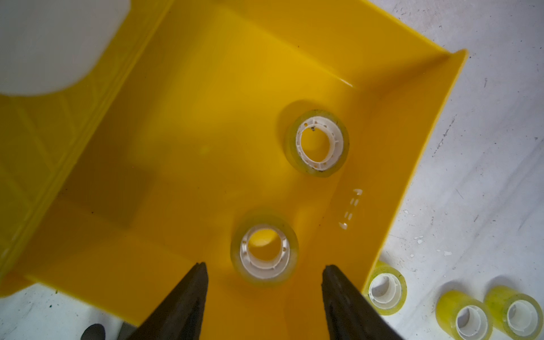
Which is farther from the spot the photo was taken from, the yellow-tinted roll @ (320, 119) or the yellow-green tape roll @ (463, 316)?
The yellow-green tape roll, I'd say.
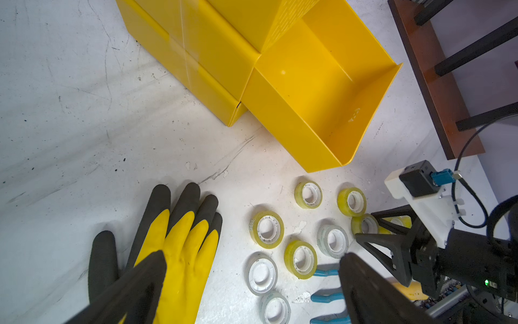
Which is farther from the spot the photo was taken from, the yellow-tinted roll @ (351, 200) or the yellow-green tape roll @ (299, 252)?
The yellow-tinted roll, I'd say.
